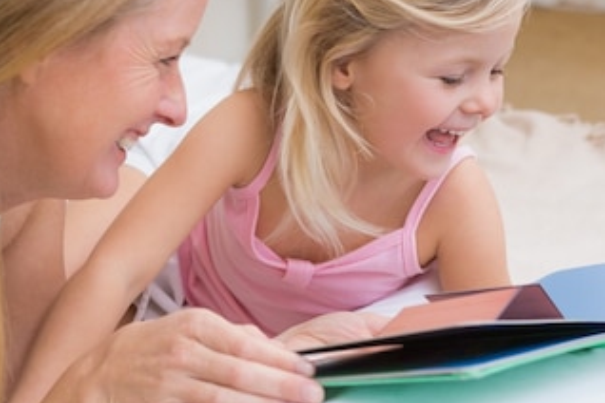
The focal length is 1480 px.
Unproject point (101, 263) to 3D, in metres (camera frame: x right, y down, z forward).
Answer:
(-0.17, 0.05, 1.23)

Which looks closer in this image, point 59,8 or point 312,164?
point 59,8

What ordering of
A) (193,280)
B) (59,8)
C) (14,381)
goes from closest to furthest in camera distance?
(59,8)
(14,381)
(193,280)

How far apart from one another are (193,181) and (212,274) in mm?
183

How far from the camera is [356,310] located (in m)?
1.34

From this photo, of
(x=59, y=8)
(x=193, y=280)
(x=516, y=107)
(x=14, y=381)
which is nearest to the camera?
(x=59, y=8)

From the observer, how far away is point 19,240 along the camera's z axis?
4.11 ft

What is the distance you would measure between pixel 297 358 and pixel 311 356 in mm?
24

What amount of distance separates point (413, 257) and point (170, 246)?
0.24m

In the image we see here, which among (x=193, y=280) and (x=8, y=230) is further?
(x=193, y=280)

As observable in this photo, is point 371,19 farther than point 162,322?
Yes

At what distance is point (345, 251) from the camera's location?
4.58 ft

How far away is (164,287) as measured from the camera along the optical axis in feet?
4.86

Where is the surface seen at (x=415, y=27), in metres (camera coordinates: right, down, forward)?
(0.10, -0.15, 1.28)

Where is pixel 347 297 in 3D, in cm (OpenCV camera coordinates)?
(4, 9, 139)

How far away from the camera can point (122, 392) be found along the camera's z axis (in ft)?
3.14

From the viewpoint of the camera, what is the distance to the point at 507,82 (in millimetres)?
3683

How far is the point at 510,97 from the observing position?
3.57 m

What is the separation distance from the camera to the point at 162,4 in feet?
3.30

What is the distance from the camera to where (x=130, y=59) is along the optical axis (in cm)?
99

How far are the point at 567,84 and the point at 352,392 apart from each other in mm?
2816

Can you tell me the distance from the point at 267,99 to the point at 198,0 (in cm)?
35

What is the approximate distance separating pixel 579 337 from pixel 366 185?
1.65 feet
